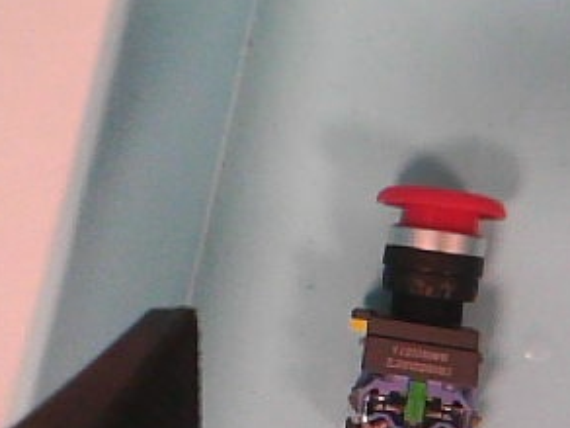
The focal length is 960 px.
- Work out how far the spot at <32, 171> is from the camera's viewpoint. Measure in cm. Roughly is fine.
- The spot at <32, 171> sits about 33 cm away.
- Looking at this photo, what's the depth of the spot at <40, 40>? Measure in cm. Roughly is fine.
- Somewhere near 33 cm.
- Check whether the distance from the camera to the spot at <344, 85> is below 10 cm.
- nope
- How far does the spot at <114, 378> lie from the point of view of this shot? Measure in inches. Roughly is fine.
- That's 4 in.
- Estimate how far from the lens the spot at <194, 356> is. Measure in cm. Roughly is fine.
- 11 cm, roughly.
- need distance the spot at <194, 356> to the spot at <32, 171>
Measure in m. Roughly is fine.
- That's roughly 0.22 m.
